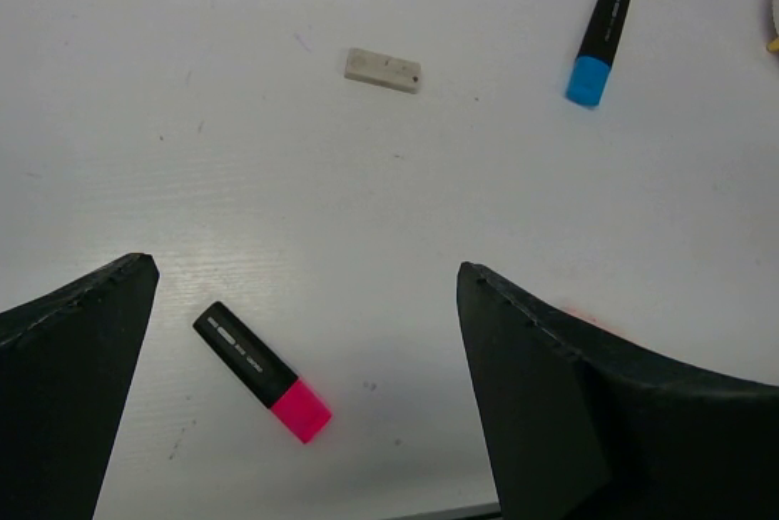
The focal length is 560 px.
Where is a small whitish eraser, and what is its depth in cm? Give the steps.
Pixel: (384, 70)
Opposite edges: (348, 62), (421, 79)
Size in the image = sqrt((421 - 348)**2 + (79 - 62)**2) = 75 px
True size ~ 5.6 cm
Depth = focal length * true size / size in the image = 560 * 5.6 / 75 = 41.8 cm
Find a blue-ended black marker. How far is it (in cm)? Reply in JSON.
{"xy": [605, 27], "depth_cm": 43.0}
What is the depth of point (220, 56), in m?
0.41
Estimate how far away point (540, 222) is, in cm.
40.7
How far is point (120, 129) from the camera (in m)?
0.39
